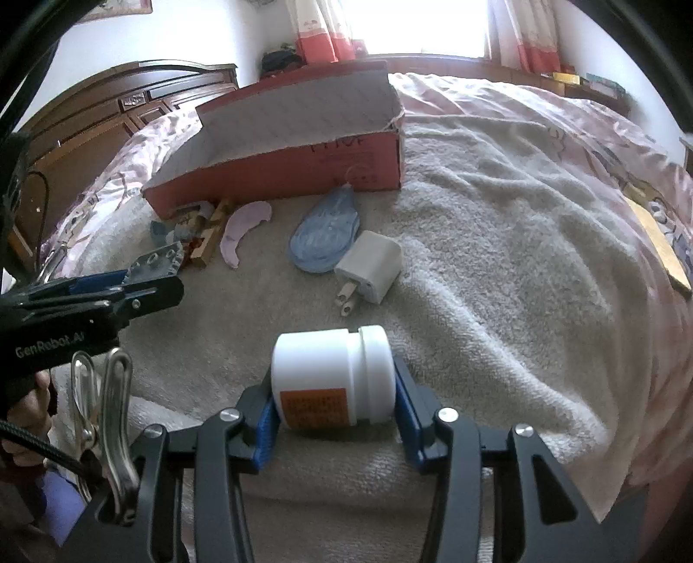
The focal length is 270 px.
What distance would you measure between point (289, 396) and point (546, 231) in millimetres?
183

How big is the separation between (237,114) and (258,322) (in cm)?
31.9

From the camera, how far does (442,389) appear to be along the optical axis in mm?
109

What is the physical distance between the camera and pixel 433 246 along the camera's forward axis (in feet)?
0.519

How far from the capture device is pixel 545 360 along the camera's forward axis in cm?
10.1

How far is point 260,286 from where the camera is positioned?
0.167 meters

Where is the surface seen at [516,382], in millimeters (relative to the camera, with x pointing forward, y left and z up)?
(94, -81, -38)

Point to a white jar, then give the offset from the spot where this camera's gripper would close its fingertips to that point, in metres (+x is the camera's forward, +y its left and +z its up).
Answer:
(331, 381), offset (-0.042, 0.002, 0.008)

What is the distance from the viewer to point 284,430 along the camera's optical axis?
0.107 metres

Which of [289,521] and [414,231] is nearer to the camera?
[289,521]

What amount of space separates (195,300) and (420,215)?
171 millimetres

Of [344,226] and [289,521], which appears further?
[344,226]

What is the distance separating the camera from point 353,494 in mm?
83

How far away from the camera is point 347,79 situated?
23.8cm

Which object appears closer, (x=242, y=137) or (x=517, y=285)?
(x=517, y=285)

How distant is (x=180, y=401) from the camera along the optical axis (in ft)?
0.422

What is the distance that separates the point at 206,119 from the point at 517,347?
0.443m

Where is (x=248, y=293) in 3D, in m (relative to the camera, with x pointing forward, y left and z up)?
(0.165, 0.056, 0.002)
